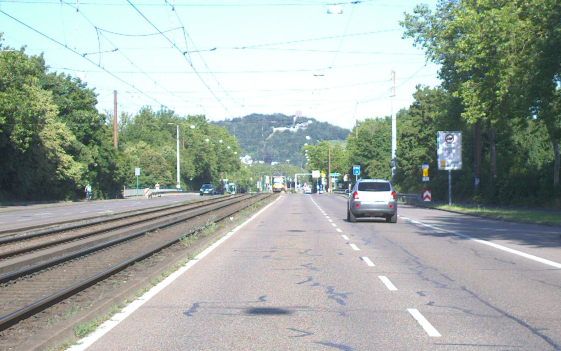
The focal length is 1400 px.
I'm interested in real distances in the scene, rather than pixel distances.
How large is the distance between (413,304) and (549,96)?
5388 centimetres

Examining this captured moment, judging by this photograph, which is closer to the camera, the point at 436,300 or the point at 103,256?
the point at 436,300

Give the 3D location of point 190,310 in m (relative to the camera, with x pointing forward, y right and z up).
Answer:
(16.31, -1.04, -1.55)

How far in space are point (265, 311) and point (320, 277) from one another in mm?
5867

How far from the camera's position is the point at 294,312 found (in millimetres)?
16374

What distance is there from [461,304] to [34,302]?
5838 millimetres

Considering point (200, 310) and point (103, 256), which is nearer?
point (200, 310)

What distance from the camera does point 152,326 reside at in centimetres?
1473

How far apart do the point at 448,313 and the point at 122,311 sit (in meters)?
3.74

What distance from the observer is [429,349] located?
12.8 meters

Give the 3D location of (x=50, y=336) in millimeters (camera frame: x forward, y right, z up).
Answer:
(13787, -2258, -1565)

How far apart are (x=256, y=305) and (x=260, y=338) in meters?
3.56

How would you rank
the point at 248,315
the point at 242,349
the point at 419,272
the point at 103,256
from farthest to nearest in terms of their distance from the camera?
1. the point at 103,256
2. the point at 419,272
3. the point at 248,315
4. the point at 242,349

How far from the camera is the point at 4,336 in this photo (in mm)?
14500

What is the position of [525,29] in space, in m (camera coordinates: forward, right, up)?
(70.31, 12.31, 7.29)

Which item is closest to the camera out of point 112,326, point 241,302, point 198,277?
point 112,326

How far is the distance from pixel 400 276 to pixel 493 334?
8.43 meters

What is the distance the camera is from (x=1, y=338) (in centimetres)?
1424

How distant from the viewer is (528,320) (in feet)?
51.1

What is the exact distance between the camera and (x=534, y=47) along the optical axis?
7266 centimetres

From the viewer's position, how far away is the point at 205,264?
25166 millimetres

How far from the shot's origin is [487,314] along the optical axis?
16230 millimetres

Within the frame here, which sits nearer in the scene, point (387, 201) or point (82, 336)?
point (82, 336)
